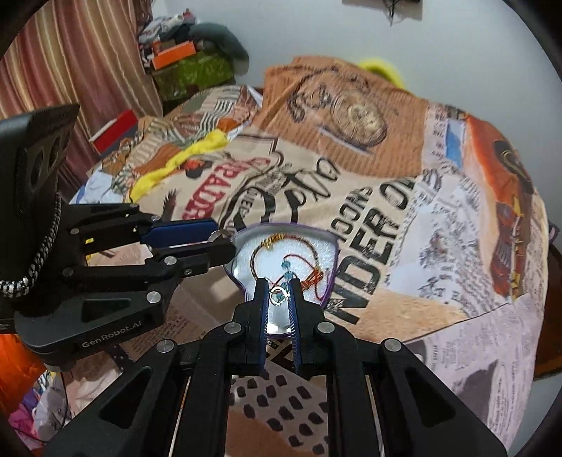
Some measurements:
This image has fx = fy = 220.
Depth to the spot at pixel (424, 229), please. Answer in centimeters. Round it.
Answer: ~20 centimeters
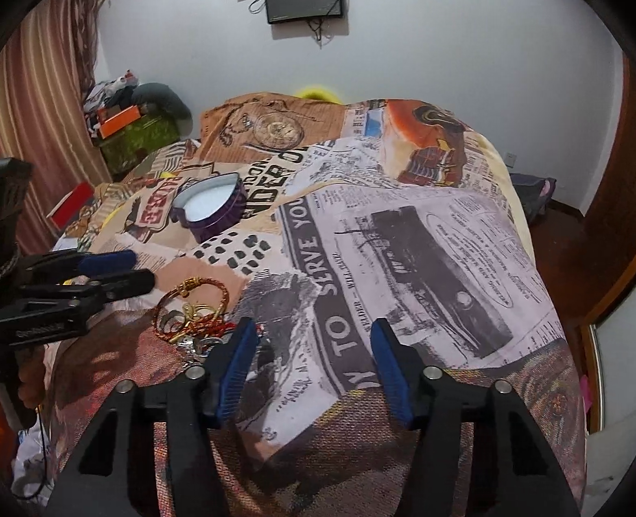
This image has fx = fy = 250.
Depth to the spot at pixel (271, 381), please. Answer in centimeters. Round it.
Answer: ~12 centimeters
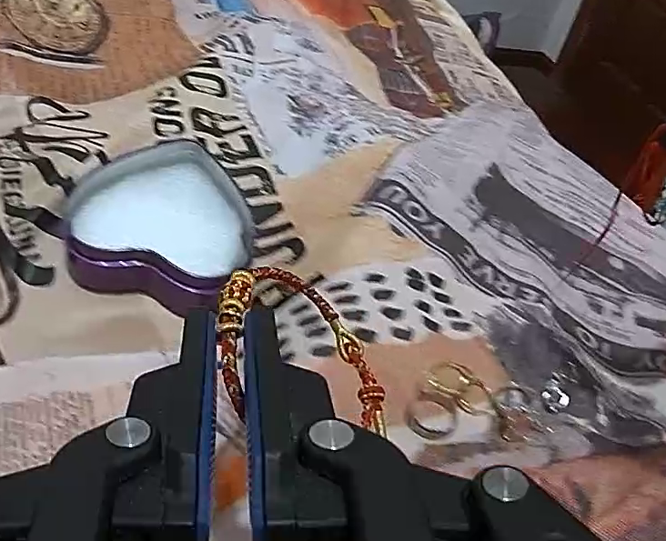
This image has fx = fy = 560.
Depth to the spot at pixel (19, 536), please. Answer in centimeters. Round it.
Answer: ~6 centimeters
